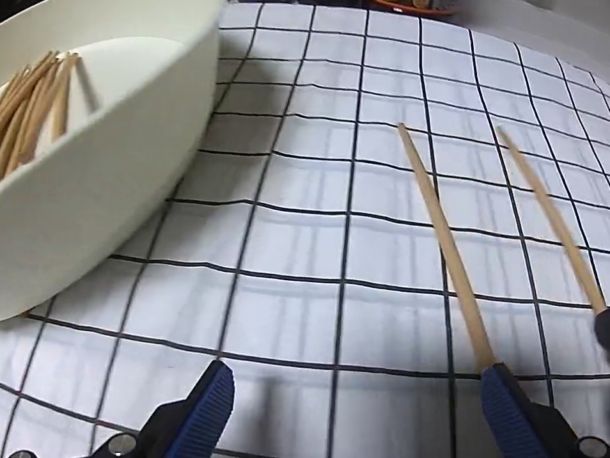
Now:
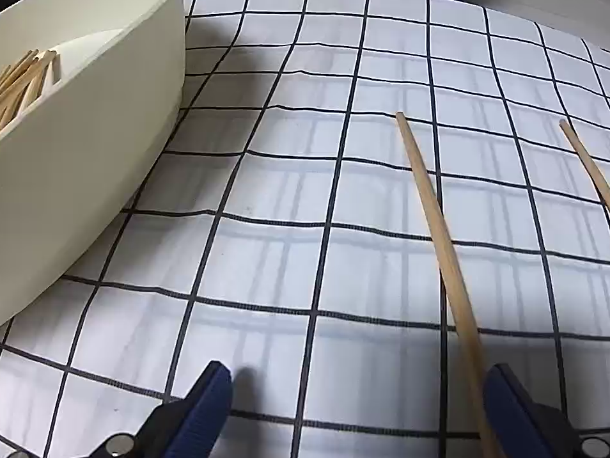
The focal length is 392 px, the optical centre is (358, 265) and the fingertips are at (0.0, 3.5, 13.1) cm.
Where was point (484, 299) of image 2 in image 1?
[476, 272]
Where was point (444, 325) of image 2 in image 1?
[446, 290]
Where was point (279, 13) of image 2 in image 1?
[288, 30]
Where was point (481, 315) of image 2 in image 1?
[475, 283]
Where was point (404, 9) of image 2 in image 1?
[399, 31]
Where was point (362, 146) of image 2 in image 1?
[371, 151]
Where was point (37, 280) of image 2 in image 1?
[84, 260]
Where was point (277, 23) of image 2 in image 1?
[286, 39]
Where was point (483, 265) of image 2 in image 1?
[474, 246]
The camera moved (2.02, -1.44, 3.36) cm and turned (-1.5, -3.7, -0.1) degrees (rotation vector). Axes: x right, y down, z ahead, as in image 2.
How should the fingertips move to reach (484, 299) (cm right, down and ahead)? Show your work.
Match in image 1: (476, 272)
Lens distortion: small
With the camera's turn undone = (476, 272) rotated by (1.5, 3.7, 0.1) degrees = (504, 262)
Disparity in y = 262 - 299 = -37 px
Pixels from centre = 262 - 265 = -3 px
Depth = (focal length * move down - pixels from centre * move ahead) / disparity = (392 * (-1.44) - (-3) * 3.36) / (-37) = (-564.48 - (-10.08)) / (-37) = -554.4 / (-37) = 15.0 cm
Right of the camera: about 5.0 cm
Down from the camera: about 1.4 cm
Offset = (right, down, depth) - fingertips = (5.0, 1.4, 15.0) - (0.0, 3.5, 13.1) = (5.0, -2.1, 1.9) cm
Is that point where the fingertips would close? no
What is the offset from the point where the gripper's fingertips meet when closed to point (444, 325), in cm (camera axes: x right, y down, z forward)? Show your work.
Match in image 1: (446, 290)
Lens distortion: small
With the camera's turn undone = (446, 290) rotated by (1.5, 3.7, 0.1) degrees = (473, 280)
Disparity in y = 280 - 325 = -45 px
Pixels from centre = 280 - 265 = 15 px
Depth = (focal length * move down - pixels from centre * move ahead) / disparity = (392 * (-1.44) - 15 * 3.36) / (-45) = (-564.48 - 50.4) / (-45) = -614.88 / (-45) = 13.7 cm
Right of the camera = (x - centre x) * depth / focal length = (444 - 358) * 13.7 / 392 = 3.0 cm
Down from the camera = (y - centre y) * depth / focal length = (325 - 265) * 13.7 / 392 = 2.1 cm
Offset = (right, down, depth) - fingertips = (3.0, 2.1, 13.7) - (0.0, 3.5, 13.1) = (3.0, -1.4, 0.6) cm
Is that point where the fingertips would close? maybe
